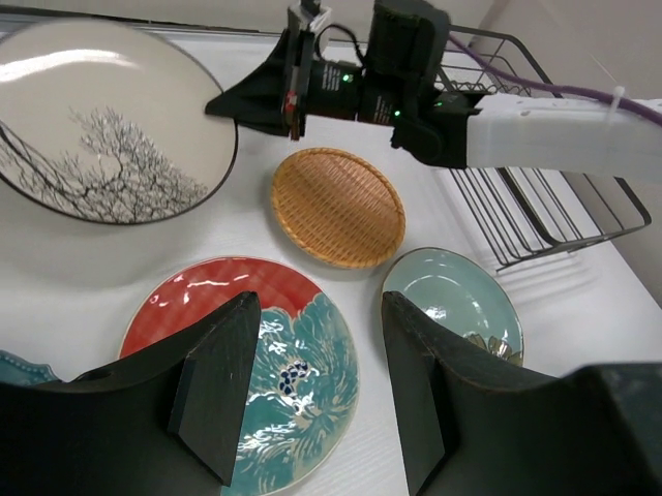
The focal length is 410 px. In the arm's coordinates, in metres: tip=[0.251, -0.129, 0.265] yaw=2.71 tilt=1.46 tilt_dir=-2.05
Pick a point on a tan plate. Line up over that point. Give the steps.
Tan plate: at (338, 209)
Going straight down, the gripper lands at: (225, 419)
Offset right in the picture ≈ 0.106 m
Offset up in the picture ≈ 0.253 m
Picture right, in the arm's axes = (cos(yaw), sin(yaw)) = (cos(2.71), sin(2.71)) = (-0.908, 0.418)
Picture up, in the arm's axes = (-sin(yaw), cos(yaw)) = (-0.418, -0.908)
Move = offset right × picture right + offset up × picture up = 0.106 × (-0.908, 0.418) + 0.253 × (-0.418, -0.908) = (-0.202, -0.185) m
New position = tip + move = (0.251, -0.129) + (-0.202, -0.185) = (0.049, -0.314) m
Distance to move = √((-0.202)² + (-0.185)²) = 0.274 m
Lined up before moving (within 0.02 m)? 0.274 ≥ 0.02, so no
